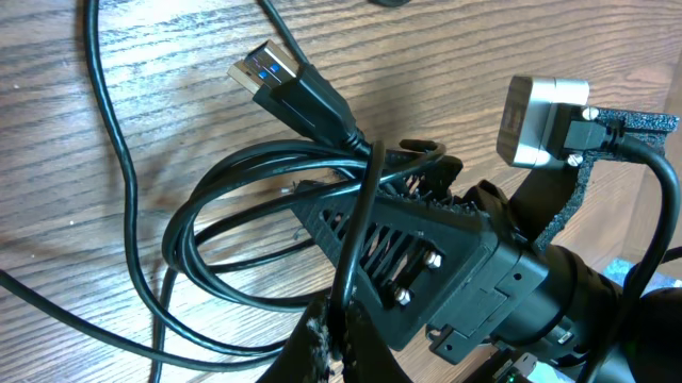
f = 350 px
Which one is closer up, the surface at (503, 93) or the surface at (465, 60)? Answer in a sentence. The closer one is the surface at (465, 60).
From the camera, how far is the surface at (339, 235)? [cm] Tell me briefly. Depth: 15.2 centimeters.
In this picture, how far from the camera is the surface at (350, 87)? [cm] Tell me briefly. Around 22.1 centimeters.
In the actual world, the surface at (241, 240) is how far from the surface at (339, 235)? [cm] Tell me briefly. Just about 8.0 centimeters.
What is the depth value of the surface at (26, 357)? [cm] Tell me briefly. Close to 15.7 centimeters.
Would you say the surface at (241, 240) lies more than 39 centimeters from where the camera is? no
